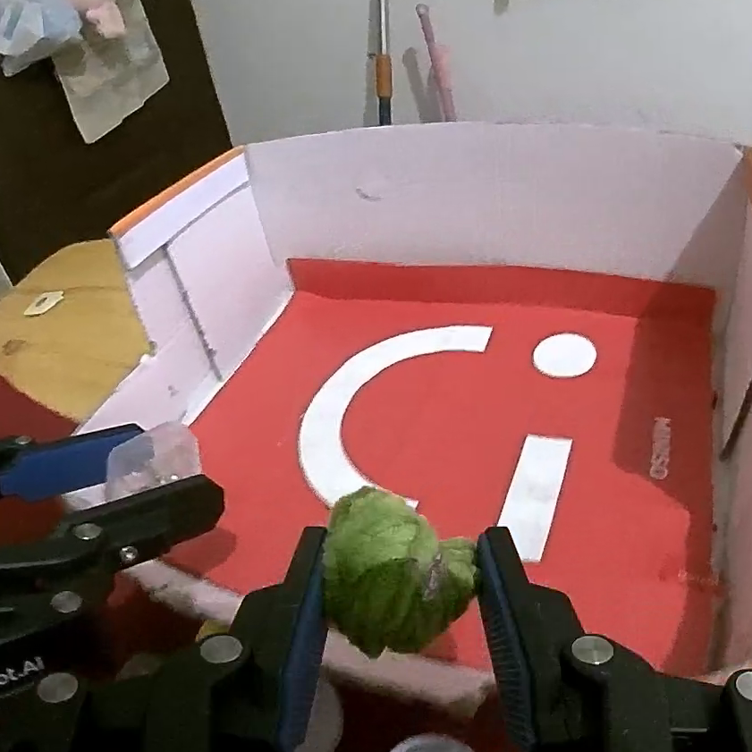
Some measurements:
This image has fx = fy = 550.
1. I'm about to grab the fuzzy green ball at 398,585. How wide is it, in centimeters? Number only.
3.0
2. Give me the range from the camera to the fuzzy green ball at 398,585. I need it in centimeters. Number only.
9.9
